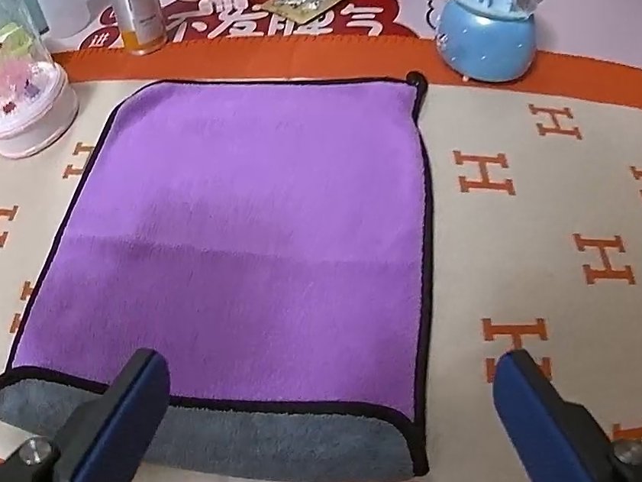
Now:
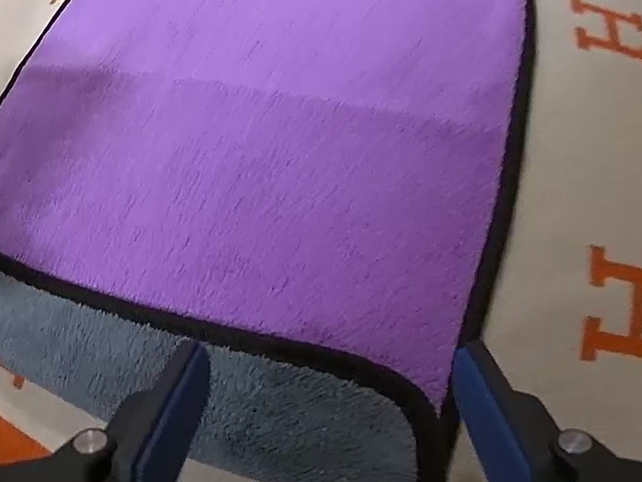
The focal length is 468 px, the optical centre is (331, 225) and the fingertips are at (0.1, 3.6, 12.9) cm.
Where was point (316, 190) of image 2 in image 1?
[314, 315]
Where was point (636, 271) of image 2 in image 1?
[513, 327]
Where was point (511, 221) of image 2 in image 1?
[431, 314]
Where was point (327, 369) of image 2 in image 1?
[347, 412]
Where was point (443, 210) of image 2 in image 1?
[391, 315]
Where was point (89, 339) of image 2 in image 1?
[193, 427]
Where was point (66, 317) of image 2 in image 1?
[174, 417]
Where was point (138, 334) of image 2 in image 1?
[227, 417]
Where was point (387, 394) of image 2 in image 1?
[383, 418]
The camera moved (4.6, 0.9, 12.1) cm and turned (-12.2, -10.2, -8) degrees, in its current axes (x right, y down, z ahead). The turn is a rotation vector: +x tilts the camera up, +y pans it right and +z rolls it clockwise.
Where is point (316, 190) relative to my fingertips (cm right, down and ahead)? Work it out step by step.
Match in image 1: (314, 315)
Lens distortion: small
With the camera's turn undone = (314, 315) rotated by (12.2, 10.2, 8) degrees = (392, 217)
Shift in x = 392 - 316 = 76 px
Pixels from centre = 392 - 331 = 61 px
Depth = (focal length × move right - pixels from centre × move ahead) / shift = (468 × 4.6 - 61 × 12.1) / 76 = (2152.8 - 738.1) / 76 = 1414.7 / 76 = 18.6 cm
Right of the camera = (x - centre x) × depth / focal length = (316 - 331) × 18.6 / 468 = -0.6 cm
Down from the camera = (y - centre y) × depth / focal length = (190 - 225) × 18.6 / 468 = -1.4 cm
From the fingertips = (right, down, depth) - fingertips = (-0.6, -1.4, 18.6) - (0.1, 3.6, 12.9) = (-0.7, -5.0, 5.7) cm
Is that point where the fingertips would close? no
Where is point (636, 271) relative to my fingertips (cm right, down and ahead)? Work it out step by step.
Match in image 1: (513, 327)
Lens distortion: too large to triangulate
Depth ≈ 15.5 cm
Right of the camera ≈ 12.0 cm
Down from the camera ≈ 1.8 cm
From the fingertips = (right, down, depth) - fingertips = (12.0, 1.8, 15.5) - (0.1, 3.6, 12.9) = (11.9, -1.8, 2.6) cm
Is that point where the fingertips would close? no
